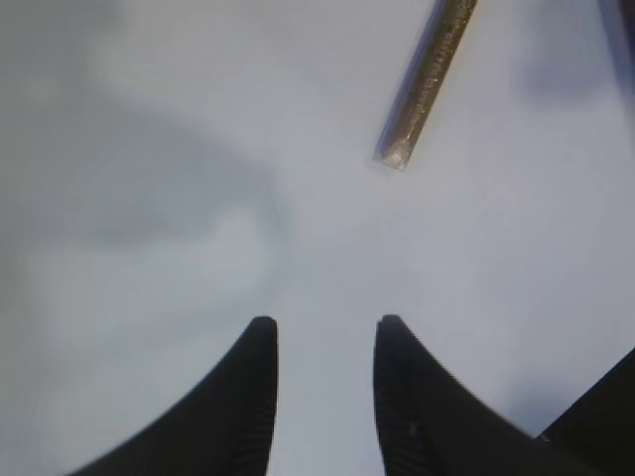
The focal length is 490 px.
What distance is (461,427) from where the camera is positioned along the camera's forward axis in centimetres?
7.3

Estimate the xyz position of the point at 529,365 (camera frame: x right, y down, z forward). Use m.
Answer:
(0.123, 0.084, 0.286)

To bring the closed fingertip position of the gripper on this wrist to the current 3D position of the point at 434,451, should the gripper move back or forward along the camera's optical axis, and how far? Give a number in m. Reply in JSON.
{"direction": "back", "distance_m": 0.054}

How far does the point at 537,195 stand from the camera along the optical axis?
0.26m

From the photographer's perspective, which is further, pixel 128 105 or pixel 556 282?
pixel 556 282

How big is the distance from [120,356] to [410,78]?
0.22 m

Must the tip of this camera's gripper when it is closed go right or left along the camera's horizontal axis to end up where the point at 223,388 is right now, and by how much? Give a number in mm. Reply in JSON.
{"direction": "left", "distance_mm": 19}

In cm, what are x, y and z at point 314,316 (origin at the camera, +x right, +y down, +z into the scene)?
(-0.2, 5.4, 27.7)

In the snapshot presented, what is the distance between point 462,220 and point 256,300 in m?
0.12

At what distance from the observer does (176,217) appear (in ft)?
0.86

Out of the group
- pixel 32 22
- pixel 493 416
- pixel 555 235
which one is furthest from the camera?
pixel 555 235

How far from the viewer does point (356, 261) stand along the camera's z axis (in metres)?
0.27

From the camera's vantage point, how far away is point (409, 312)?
0.28m

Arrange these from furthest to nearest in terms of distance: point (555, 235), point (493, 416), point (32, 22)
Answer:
point (555, 235)
point (32, 22)
point (493, 416)

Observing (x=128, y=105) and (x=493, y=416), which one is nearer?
(x=493, y=416)

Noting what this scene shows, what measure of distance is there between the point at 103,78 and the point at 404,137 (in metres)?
0.15

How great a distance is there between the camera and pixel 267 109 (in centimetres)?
25.1

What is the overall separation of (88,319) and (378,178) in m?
0.18

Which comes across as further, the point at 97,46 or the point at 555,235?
the point at 555,235

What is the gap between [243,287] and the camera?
0.27 meters

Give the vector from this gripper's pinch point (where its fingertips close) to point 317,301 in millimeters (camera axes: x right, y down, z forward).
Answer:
(-3, 13, 154)

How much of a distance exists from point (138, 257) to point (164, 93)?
0.09 m

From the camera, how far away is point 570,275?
0.27m

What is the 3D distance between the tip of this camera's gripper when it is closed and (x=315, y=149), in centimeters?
15.2

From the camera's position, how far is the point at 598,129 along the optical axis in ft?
0.84

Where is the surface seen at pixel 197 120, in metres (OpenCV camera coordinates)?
(-0.062, -0.052, 0.252)

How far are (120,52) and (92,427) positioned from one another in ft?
0.70
